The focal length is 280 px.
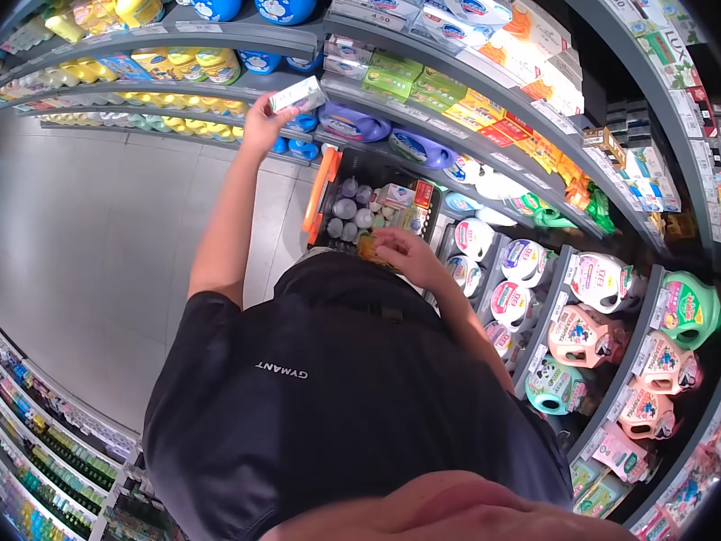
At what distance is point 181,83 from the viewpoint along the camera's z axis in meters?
0.546

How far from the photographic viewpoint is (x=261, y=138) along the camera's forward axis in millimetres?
408

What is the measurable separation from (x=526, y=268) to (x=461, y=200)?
1.676 ft

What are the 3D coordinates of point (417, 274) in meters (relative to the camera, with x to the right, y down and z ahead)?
(0.093, 0.006, 0.450)

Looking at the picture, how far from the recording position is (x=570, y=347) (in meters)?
0.685

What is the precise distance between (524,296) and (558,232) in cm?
43.7

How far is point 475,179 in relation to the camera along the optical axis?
3.081ft

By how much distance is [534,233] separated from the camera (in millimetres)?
1266

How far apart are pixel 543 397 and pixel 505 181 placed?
78.8 centimetres

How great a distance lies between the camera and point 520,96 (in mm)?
327

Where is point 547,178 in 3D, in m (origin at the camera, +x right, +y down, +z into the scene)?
(0.568, -0.275, 0.664)

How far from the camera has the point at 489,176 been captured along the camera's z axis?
2.935 ft

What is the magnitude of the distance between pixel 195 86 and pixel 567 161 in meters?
1.111

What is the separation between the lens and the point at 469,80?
0.329 meters

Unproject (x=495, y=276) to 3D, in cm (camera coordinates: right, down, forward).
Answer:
(59.5, 2.9, 112.5)

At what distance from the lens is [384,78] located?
47.8cm

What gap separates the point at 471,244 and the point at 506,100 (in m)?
1.074

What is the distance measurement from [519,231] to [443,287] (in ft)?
3.896
